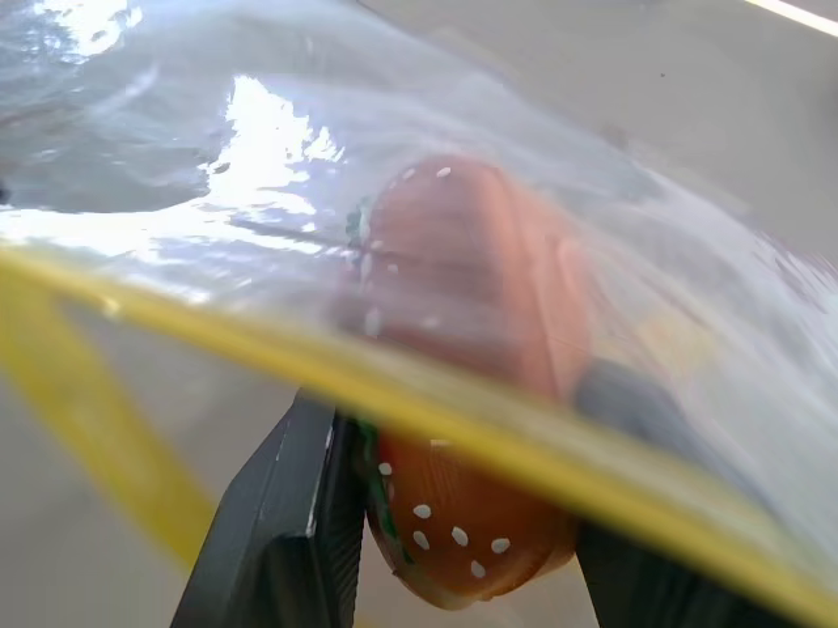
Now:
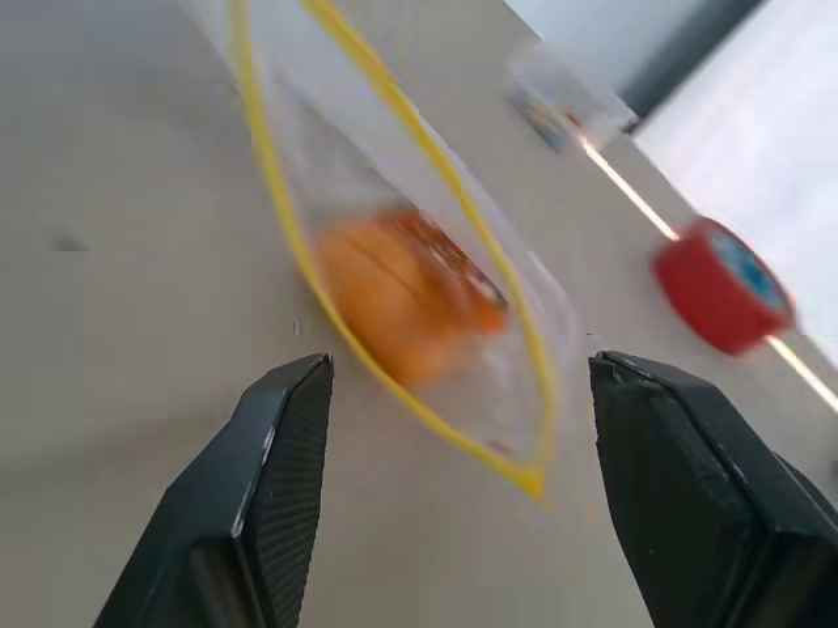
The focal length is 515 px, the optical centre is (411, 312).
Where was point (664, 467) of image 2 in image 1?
on the gripper
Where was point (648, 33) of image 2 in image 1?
out of view
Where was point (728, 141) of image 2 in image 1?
out of view
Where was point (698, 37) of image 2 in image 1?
out of view
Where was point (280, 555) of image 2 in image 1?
on the gripper
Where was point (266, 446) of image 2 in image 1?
on the gripper
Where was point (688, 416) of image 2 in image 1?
on the gripper
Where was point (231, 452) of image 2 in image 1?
on the gripper
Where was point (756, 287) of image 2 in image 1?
out of view
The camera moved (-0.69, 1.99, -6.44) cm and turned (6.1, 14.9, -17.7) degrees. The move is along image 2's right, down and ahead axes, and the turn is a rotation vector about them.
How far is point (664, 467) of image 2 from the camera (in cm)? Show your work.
Same point in image 1: it moves with the camera, so can't triangulate
Estimated depth ≈ 7.0 cm
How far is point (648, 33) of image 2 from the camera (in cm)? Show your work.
Same point in image 1: out of view, so can't triangulate
Estimated depth ≈ 84.0 cm
